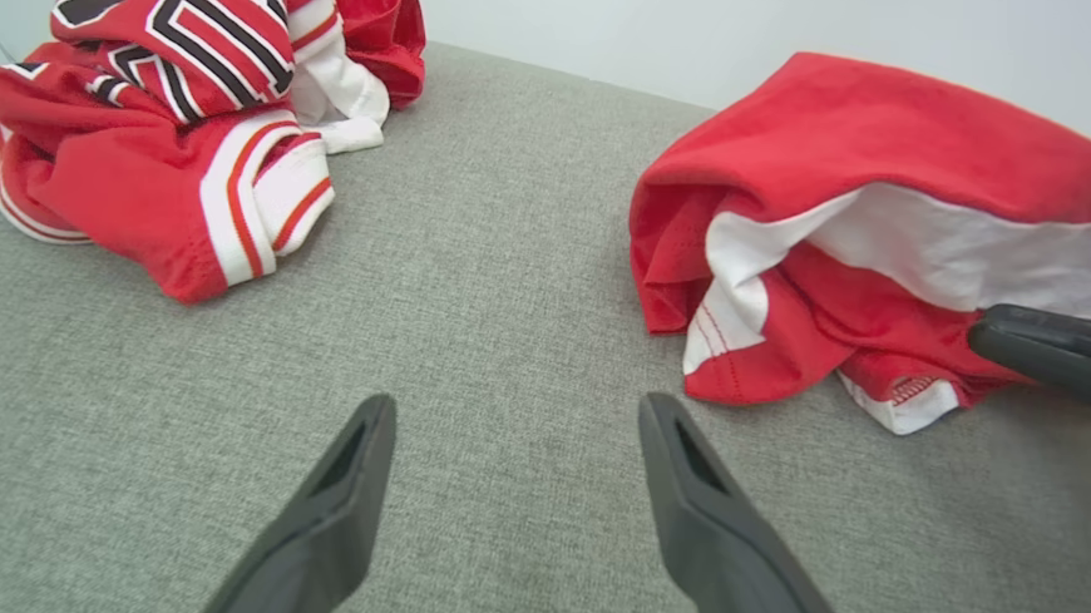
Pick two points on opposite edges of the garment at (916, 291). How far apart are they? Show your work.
Physical span: about 10.3 cm
Edge pixels: (892, 432), (953, 84)
Span in the image = sqrt((953 - 892)^2 + (432 - 84)^2) = 353 px
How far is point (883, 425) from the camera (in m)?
0.197
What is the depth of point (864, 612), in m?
0.159
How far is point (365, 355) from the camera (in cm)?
18.9
